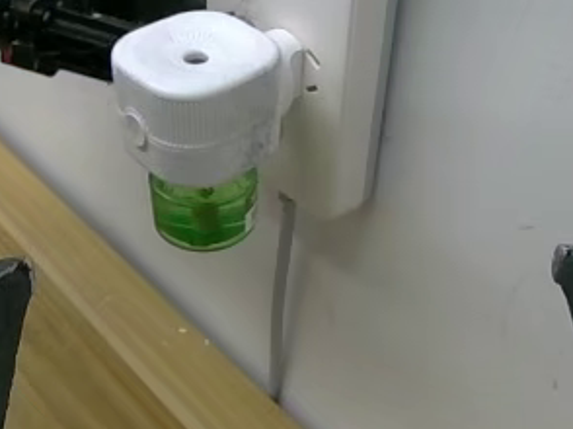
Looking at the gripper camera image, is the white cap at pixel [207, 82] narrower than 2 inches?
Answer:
No
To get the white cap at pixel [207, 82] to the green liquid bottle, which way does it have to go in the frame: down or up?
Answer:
down
